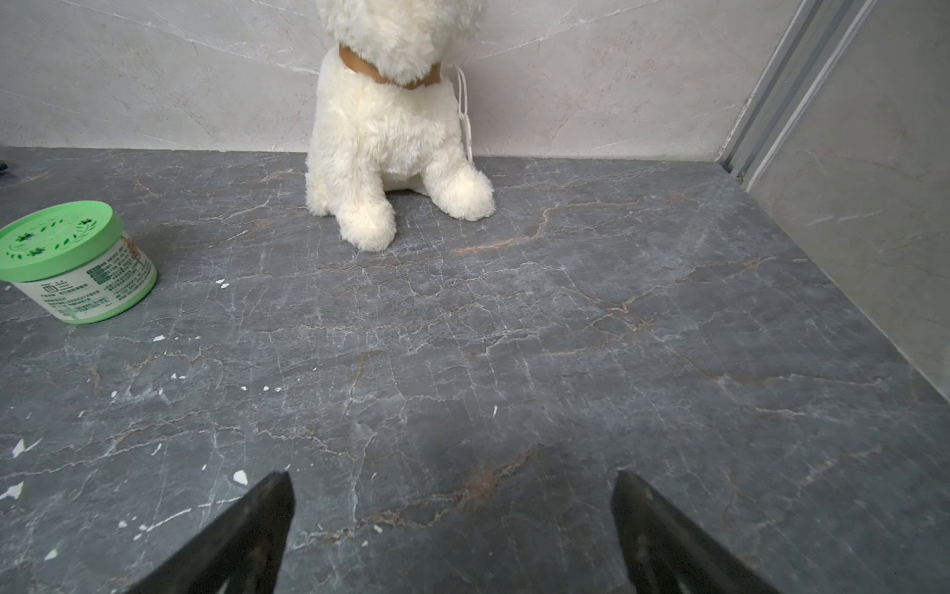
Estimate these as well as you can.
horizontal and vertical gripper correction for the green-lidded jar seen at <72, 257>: 9.3 inches left, then 0.7 inches up
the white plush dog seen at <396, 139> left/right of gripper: left
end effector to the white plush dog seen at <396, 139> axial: 8.0 inches
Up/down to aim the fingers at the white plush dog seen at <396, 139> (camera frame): up
